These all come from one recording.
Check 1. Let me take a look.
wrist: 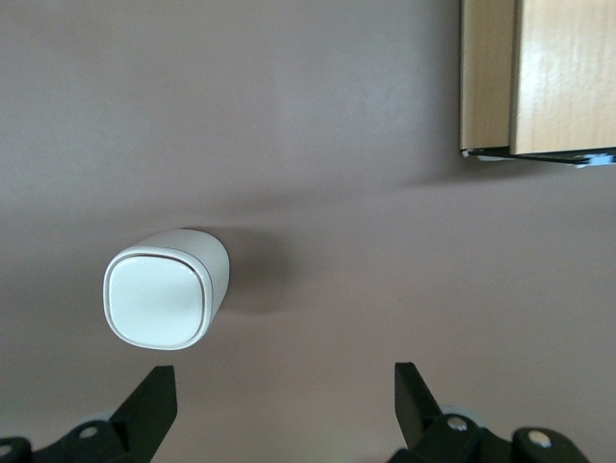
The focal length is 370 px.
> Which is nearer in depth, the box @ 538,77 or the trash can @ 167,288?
The box.
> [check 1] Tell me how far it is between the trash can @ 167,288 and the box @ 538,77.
45.7 centimeters.
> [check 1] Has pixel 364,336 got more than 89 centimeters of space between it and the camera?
No.
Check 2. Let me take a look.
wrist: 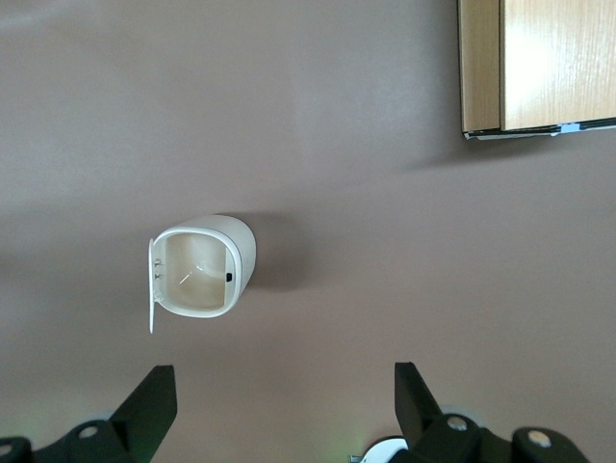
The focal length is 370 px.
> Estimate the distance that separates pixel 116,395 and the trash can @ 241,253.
46.5 centimeters.
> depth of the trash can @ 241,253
53.2 centimeters.
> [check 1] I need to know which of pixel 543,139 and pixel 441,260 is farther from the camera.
Pixel 441,260.
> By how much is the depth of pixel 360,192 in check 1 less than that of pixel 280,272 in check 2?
10.3 centimeters.
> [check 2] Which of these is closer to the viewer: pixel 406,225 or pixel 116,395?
Pixel 406,225.
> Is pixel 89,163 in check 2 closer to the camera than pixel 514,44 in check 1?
No.
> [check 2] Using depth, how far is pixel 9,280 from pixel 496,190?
88.8 centimeters.
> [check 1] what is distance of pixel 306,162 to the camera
53.7 centimeters.
